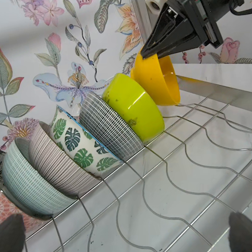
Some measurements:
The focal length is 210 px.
physical length of the lime green bowl seen at (135, 109) - 9.7 centimeters.
farther from camera (the lime green bowl seen at (135, 109) vs the orange-yellow bowl seen at (157, 82)) - The orange-yellow bowl.
the lime green bowl seen at (135, 109)_width - 4.4 centimeters.
